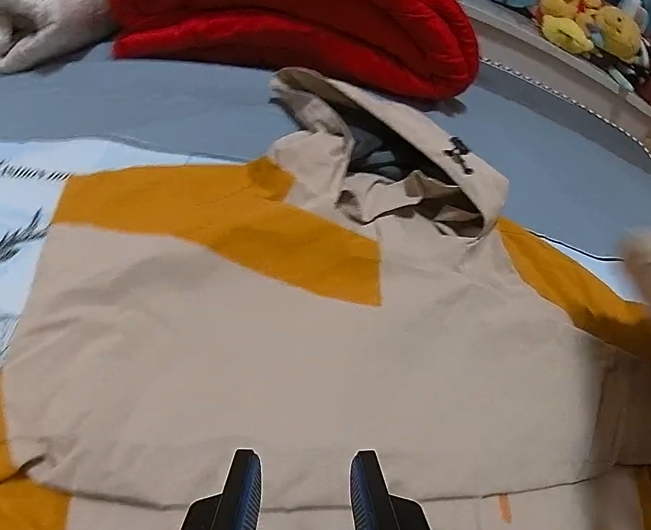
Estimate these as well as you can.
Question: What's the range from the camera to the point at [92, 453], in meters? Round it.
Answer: ~0.19 meters

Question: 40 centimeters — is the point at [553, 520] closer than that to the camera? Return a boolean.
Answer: true

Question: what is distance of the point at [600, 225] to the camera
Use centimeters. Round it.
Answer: ~58 centimeters

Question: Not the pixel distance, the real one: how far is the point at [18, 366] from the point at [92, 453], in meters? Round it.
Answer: ~0.07 meters

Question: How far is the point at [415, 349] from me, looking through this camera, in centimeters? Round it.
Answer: ~30 centimeters

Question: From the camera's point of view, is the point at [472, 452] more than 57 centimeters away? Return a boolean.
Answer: false

